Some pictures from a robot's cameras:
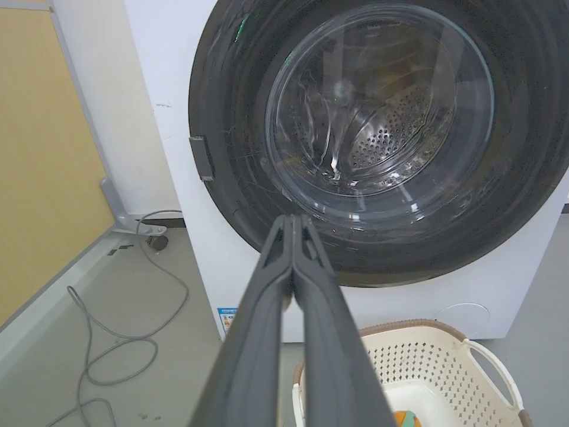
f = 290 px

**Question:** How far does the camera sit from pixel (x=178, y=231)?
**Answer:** 1148 mm.

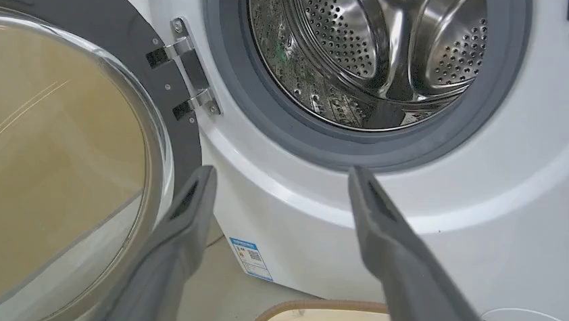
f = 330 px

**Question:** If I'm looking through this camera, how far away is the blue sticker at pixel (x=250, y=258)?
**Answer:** 661 mm.

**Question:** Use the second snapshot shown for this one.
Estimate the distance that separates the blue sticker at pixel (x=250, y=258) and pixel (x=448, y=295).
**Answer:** 624 mm.

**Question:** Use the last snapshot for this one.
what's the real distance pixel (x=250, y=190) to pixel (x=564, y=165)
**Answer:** 389 mm.

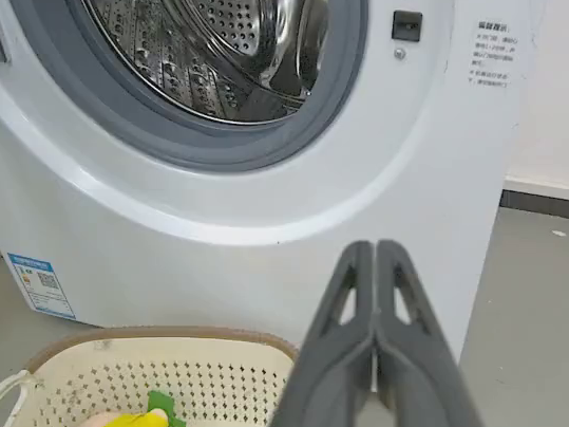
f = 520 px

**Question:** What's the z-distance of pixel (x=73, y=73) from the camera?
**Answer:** 544 mm.

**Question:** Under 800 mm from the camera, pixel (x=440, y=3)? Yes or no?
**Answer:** Yes.

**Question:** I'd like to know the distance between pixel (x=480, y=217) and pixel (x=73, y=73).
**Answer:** 416 mm.

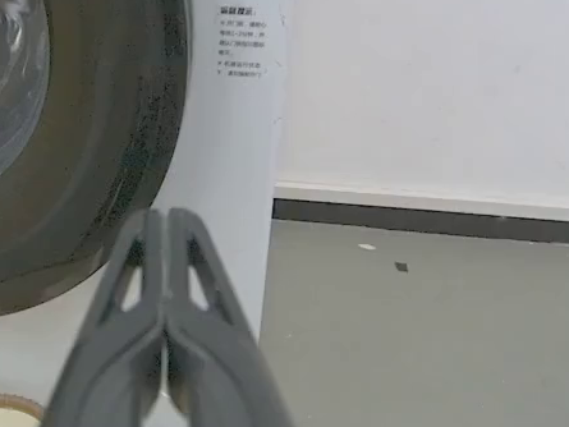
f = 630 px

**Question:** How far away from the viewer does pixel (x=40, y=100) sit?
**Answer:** 429 mm.

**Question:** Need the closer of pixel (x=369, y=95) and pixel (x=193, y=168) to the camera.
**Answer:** Pixel (x=193, y=168).

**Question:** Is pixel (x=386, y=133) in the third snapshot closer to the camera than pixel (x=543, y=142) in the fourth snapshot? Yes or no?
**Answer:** Yes.

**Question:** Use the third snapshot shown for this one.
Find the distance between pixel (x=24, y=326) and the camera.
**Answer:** 823 mm.

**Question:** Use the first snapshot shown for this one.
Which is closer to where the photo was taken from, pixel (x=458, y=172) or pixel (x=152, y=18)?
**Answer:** Pixel (x=152, y=18).

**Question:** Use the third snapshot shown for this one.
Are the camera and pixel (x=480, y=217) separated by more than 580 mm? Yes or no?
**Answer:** No.

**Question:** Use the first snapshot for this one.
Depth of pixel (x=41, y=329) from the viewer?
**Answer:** 796 mm.

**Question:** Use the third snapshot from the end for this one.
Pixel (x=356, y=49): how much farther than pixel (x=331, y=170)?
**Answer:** 269 mm.

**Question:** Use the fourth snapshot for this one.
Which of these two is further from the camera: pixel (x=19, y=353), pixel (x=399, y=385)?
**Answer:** Pixel (x=399, y=385).

